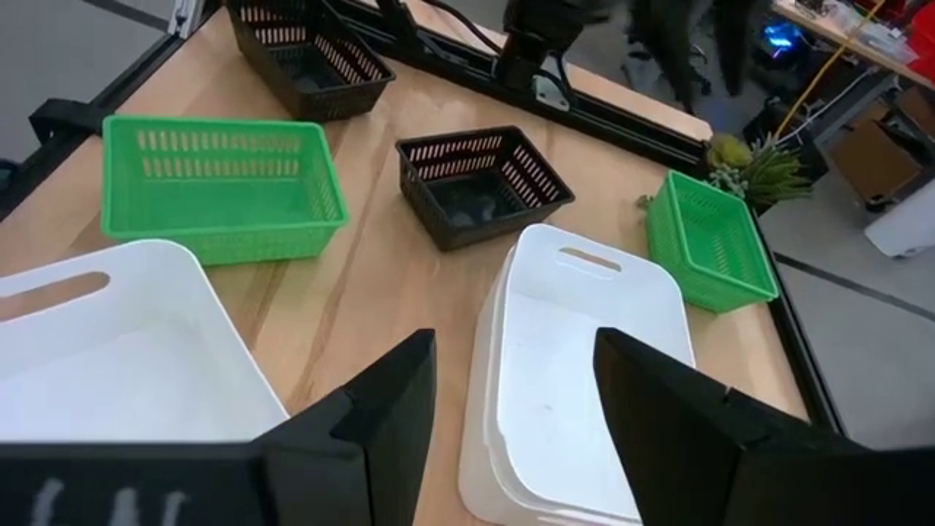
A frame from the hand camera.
The gap from the gripper tips to the white basket at (x=127, y=367) is around 11.5 in.
The range from the camera to the black basket at (x=482, y=187) is 19.9 in.
